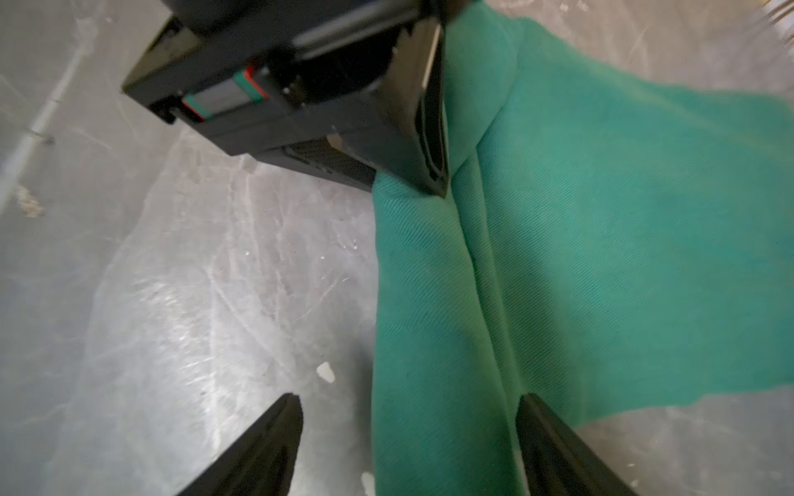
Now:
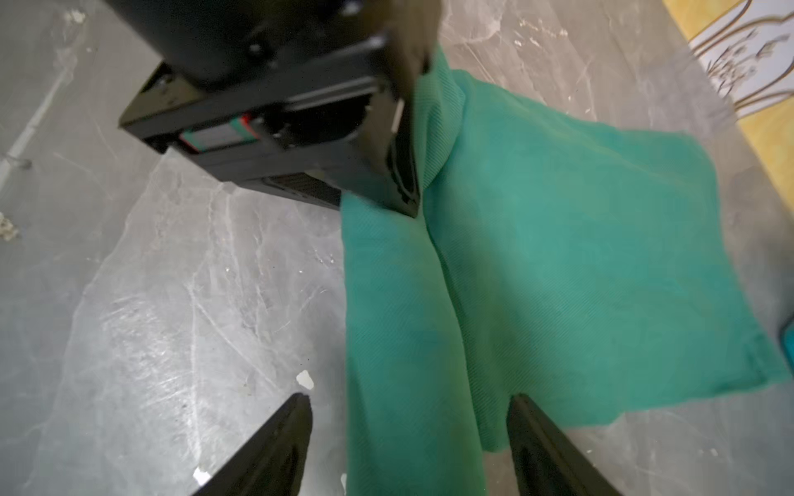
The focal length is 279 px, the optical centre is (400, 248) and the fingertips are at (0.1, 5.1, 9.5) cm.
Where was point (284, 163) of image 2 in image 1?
[298, 127]
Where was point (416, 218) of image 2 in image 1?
[445, 198]
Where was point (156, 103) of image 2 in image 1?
[158, 60]
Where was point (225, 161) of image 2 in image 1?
[234, 128]
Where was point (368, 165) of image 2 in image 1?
[394, 125]
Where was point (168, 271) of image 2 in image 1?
[187, 253]
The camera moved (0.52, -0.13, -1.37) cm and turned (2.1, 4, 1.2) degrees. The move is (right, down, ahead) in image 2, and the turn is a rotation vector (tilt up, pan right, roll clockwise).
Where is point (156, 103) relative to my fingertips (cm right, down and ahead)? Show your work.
Match in image 1: (158, 60)
Lens distortion: small
With the camera's turn undone = (158, 60) rotated by (-2.1, -4, -1.2) degrees = (124, 68)
Disparity in y = 68 - 103 = -35 px
Pixels from centre = 68 - 248 = -180 px
Depth = (focal length · move down - pixels from centre · move ahead) / disparity = (279 · (-0.13) - (-180) · (-1.37)) / (-35) = (-36.27 - 246.6) / (-35) = -282.87 / (-35) = 8.1 cm
Right of the camera ≈ -7.1 cm
Down from the camera ≈ -3.9 cm
From the fingertips = (right, down, depth) - fingertips = (-7.1, -3.9, 8.1) - (0.1, 5.1, 9.5) = (-7.2, -9.0, -1.4) cm
Is that point where the fingertips would close? no
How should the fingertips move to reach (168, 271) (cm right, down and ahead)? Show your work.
Match in image 1: (187, 253)
Lens distortion: small
With the camera's turn undone = (187, 253) rotated by (-2.1, -4, -1.2) degrees = (154, 269)
Disparity in x = 154 - 168 = -14 px
Pixels from centre = 154 - 400 = -246 px
Depth = (focal length · move right - pixels from centre · move ahead) / disparity = (279 · 0.52 - (-246) · (-1.37)) / (-14) = (145.08 - 337.02) / (-14) = -191.94 / (-14) = 13.7 cm
Right of the camera = (x - centre x) · depth / focal length = (168 - 400) · 13.7 / 279 = -11.4 cm
Down from the camera = (y - centre y) · depth / focal length = (271 - 248) · 13.7 / 279 = 1.1 cm
From the fingertips = (right, down, depth) - fingertips = (-11.4, 1.1, 13.7) - (0.1, 5.1, 9.5) = (-11.5, -4.0, 4.2) cm
Is that point where the fingertips would close? no
